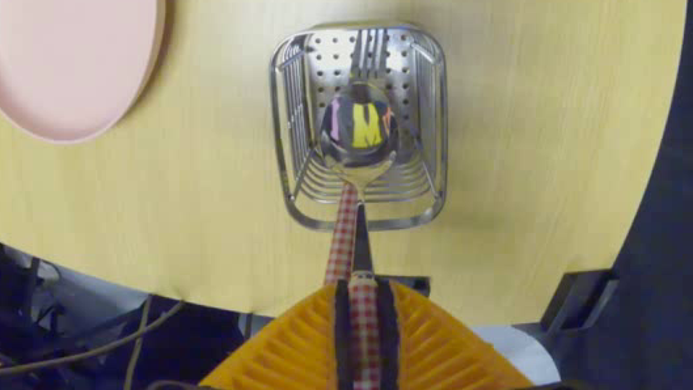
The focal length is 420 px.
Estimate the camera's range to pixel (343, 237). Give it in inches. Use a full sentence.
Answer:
Pixel (343, 237) lies at roughly 6.6 inches from the camera.
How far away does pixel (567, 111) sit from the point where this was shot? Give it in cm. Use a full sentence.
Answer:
Pixel (567, 111) lies at roughly 26.7 centimetres from the camera.
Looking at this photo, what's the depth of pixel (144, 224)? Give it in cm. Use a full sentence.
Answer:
In this image, the depth of pixel (144, 224) is roughly 33.0 centimetres.
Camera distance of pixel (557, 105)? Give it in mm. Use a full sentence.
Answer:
Measured from the camera, pixel (557, 105) is 265 millimetres away.
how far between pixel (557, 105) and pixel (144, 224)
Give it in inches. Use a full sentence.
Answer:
The 3D distance between pixel (557, 105) and pixel (144, 224) comes to 13.4 inches.
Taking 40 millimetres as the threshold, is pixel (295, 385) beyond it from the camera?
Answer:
yes
